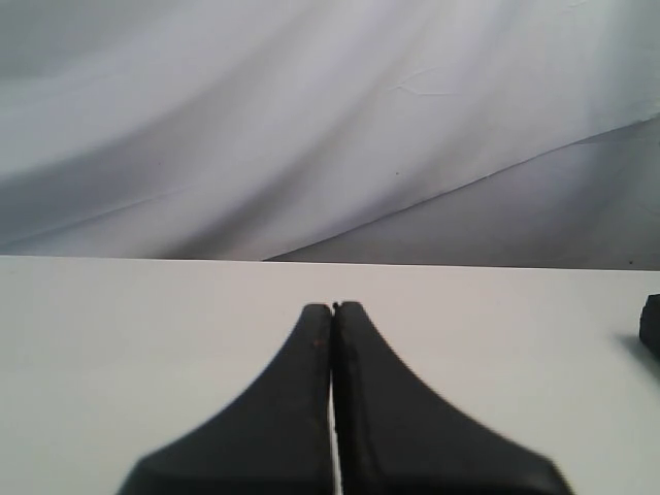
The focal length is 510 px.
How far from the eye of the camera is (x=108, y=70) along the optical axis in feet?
2.83

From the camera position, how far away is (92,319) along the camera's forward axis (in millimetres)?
565

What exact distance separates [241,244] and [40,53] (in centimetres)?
46.8

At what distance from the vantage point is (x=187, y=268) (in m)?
0.69

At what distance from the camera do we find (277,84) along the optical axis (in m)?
0.89

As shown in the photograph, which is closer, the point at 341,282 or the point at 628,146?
the point at 341,282

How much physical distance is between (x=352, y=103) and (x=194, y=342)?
0.54 meters

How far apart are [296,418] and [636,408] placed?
1.610ft

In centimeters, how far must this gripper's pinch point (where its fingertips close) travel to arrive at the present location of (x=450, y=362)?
41.8

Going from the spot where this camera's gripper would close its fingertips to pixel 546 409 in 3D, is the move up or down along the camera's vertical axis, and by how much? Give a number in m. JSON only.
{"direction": "down", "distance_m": 0.129}

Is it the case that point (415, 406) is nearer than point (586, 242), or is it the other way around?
point (415, 406)

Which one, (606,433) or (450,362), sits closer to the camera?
(606,433)

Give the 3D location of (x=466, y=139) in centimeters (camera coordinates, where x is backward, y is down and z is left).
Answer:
(-94.4, -15.8, -25.7)

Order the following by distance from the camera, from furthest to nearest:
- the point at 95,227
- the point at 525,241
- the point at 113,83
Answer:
1. the point at 525,241
2. the point at 95,227
3. the point at 113,83

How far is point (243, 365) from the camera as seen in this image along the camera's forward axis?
49.3 cm

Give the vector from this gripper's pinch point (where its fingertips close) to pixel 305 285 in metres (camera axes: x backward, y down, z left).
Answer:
(-0.536, 0.046, 0.031)

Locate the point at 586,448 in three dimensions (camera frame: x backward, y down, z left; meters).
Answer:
(-0.405, 0.176, -0.204)

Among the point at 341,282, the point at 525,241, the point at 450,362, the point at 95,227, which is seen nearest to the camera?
the point at 450,362

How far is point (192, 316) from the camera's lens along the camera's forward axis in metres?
0.58

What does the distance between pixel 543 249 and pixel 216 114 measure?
693 millimetres

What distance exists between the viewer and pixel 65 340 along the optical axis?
1.716ft

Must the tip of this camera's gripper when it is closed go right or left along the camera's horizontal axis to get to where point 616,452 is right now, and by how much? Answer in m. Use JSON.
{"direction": "right", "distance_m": 0.224}

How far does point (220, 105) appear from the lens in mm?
888

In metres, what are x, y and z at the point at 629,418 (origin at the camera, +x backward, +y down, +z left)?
(-0.439, 0.166, -0.258)

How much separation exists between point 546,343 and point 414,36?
56.8 cm

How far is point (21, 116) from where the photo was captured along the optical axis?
2.879 ft

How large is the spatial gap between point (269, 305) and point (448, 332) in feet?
0.68
